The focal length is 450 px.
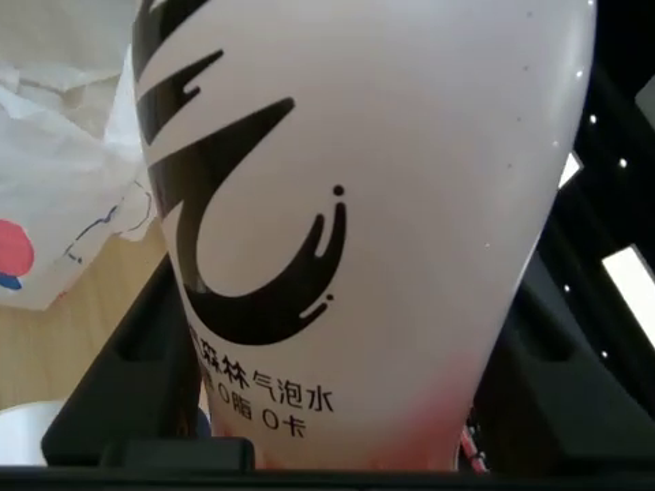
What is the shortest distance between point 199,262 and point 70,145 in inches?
5.83

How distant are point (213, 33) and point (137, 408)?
0.056 metres

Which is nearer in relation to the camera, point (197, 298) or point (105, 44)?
point (197, 298)

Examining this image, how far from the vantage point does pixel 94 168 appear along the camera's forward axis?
0.622 feet

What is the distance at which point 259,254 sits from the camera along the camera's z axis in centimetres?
6.4

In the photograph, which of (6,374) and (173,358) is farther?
(6,374)

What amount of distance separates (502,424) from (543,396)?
14mm

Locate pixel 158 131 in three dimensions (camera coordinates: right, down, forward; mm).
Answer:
(-24, -16, 63)

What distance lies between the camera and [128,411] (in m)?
0.068

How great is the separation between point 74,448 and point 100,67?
0.382 m

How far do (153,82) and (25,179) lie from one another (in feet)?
0.455

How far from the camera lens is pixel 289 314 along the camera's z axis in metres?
0.067

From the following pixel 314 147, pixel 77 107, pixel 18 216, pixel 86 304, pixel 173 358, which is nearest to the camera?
pixel 314 147

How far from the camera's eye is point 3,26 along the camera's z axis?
0.958ft

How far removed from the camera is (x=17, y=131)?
0.162 m

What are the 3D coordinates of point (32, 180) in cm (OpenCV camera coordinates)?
(-11.6, -2.5, 16.7)

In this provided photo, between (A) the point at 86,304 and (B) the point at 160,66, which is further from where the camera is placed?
(A) the point at 86,304

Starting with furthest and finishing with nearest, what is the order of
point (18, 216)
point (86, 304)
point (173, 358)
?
point (86, 304) → point (18, 216) → point (173, 358)

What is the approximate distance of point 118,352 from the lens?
7.9cm

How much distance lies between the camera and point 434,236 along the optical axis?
2.41 inches

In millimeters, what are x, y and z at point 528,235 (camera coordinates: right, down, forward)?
(30, -1, 69)

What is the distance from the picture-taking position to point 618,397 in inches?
2.96

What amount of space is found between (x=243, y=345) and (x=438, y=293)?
0.032 meters
